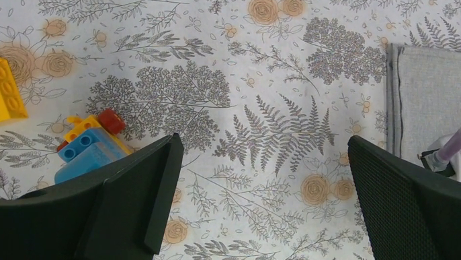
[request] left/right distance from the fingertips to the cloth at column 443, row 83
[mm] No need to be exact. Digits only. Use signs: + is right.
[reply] 266
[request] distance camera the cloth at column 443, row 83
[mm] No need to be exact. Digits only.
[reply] 431
